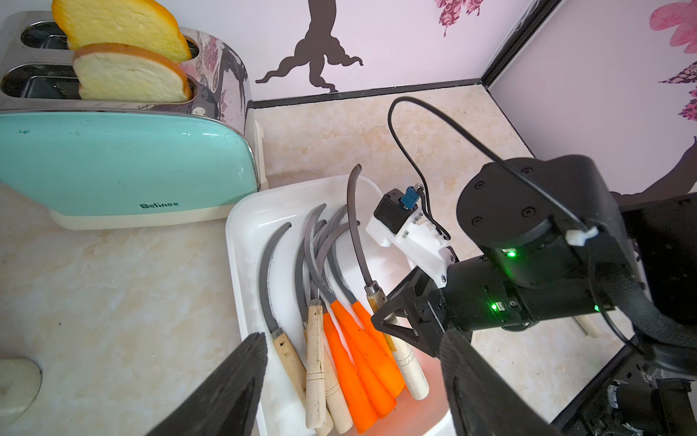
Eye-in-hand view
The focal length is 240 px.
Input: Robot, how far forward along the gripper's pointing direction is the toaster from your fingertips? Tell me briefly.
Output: I'd say 184 mm.
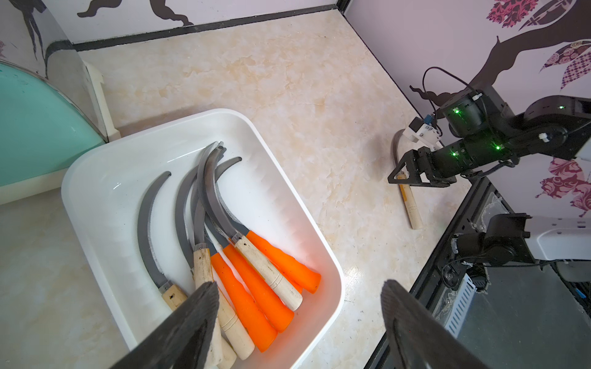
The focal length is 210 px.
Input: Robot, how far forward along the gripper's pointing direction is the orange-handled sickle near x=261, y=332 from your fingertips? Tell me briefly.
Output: I'd say 104 mm.
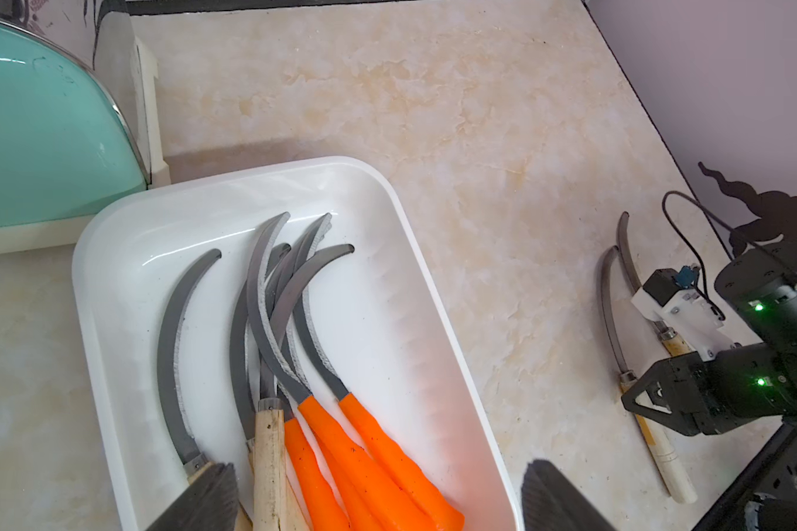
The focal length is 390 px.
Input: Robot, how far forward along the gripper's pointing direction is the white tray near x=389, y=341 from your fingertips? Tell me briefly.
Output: I'd say 247 mm.
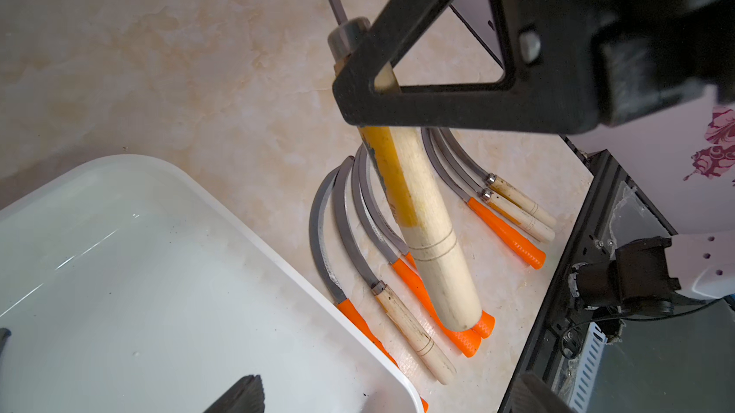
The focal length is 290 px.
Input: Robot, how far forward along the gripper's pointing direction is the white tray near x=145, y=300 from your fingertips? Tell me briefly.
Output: I'd say 143 mm.
